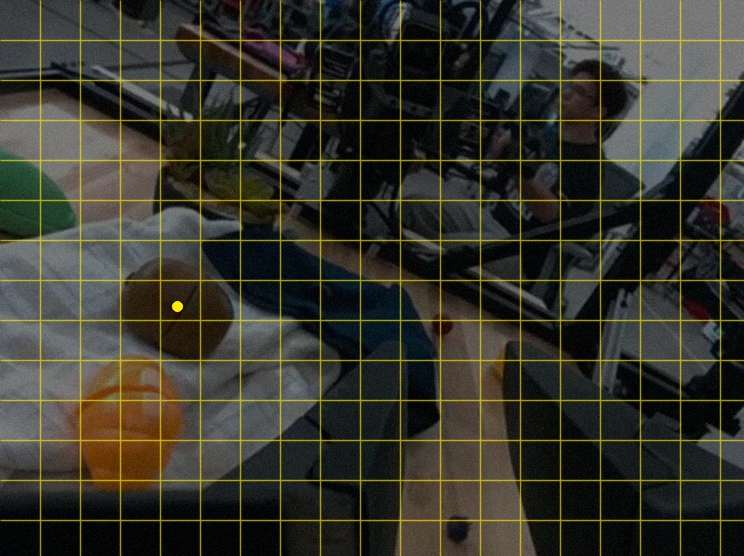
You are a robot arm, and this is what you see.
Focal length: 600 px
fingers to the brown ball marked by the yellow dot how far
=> The fingertips are 11.2 inches from the brown ball marked by the yellow dot.
